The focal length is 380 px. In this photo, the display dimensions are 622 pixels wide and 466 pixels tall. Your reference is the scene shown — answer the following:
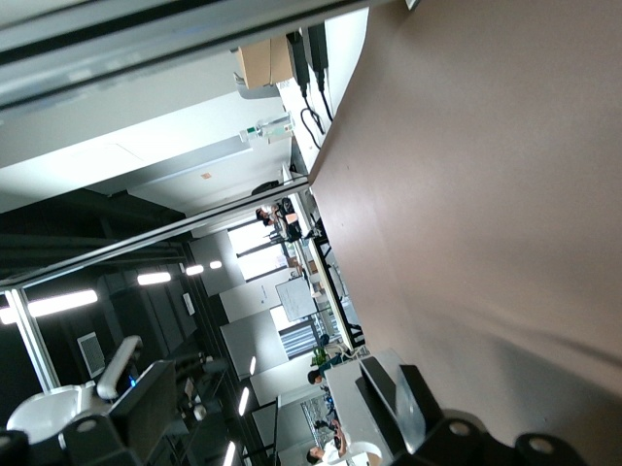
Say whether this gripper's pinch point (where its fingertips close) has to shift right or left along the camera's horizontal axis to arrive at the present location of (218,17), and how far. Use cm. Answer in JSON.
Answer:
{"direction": "left", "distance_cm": 5.7}

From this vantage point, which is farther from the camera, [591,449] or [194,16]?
[591,449]

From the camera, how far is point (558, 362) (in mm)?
306

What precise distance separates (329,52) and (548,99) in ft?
1.60

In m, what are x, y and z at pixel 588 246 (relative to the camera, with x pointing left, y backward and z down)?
(-0.172, -0.233, 0.007)

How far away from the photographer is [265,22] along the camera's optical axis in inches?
11.04

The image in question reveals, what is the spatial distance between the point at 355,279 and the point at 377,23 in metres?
0.88

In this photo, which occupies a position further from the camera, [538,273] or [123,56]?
[538,273]

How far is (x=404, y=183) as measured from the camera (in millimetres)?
499

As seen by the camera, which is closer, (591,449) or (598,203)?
(598,203)

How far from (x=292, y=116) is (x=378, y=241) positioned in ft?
2.37

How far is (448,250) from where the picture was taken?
440mm

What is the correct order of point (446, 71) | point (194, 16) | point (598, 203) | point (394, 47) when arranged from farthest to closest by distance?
point (394, 47)
point (446, 71)
point (194, 16)
point (598, 203)

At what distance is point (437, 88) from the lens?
1.108 feet

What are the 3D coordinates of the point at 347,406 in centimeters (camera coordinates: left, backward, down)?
(-2.9, -32.0, 14.7)

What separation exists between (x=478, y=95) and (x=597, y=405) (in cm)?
24.9

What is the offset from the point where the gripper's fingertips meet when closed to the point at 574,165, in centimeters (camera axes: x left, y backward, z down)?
(-16.7, -5.8, -10.1)

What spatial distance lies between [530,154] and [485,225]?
0.10 metres

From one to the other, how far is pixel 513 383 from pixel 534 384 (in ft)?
0.14

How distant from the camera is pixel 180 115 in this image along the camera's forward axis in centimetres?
273.4

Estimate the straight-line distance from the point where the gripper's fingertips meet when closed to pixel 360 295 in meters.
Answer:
1.07

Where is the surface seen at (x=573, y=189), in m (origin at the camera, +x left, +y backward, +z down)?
(-0.160, -0.228, -0.028)

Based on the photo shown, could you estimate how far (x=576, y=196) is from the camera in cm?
22.8

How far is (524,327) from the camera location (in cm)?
33.7

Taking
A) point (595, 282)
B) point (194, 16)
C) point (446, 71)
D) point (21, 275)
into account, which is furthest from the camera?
point (21, 275)

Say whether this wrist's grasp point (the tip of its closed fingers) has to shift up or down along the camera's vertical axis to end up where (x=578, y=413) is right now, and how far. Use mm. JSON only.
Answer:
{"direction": "down", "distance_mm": 86}

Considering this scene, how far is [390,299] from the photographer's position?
2.668ft
